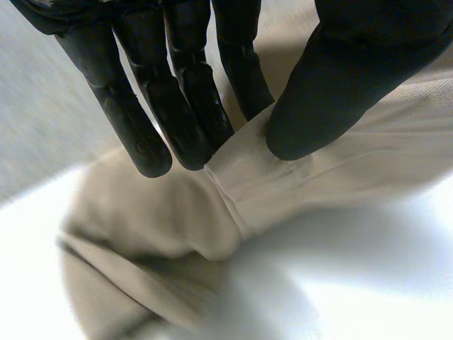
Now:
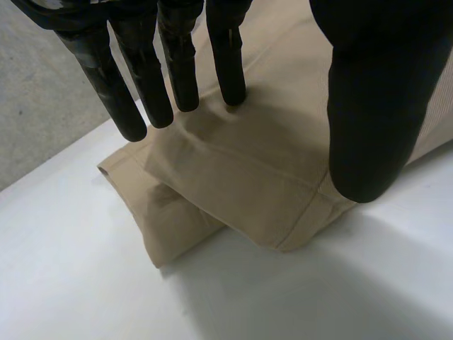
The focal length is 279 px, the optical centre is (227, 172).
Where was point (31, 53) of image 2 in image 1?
[55, 76]
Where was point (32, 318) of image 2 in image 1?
out of view
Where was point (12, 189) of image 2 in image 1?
[20, 200]
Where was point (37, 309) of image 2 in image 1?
out of view
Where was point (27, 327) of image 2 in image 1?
out of view
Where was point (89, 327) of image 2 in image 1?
out of view
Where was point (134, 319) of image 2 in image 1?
out of view
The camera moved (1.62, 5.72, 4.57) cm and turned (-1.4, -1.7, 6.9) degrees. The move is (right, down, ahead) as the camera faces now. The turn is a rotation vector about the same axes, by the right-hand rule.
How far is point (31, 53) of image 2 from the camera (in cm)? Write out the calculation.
Same point in image 1: (55, 76)
Lens distortion: small
Corrected for the turn = (55, 76) rotated by (1.4, 1.7, -6.9) degrees = (54, 91)
Parallax in y = 91 - 53 = 38 px
Pixels from centre = 91 - 172 = -81 px
Depth = (focal length * move down - pixels from centre * move ahead) / parallax = (279 * 5.72 - (-81) * 4.57) / 38 = (1595.88 - (-370.17)) / 38 = 1966.05 / 38 = 51.7 cm
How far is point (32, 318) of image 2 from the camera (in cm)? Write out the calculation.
Same point in image 1: out of view, so can't triangulate
Estimated depth: about 17.5 cm
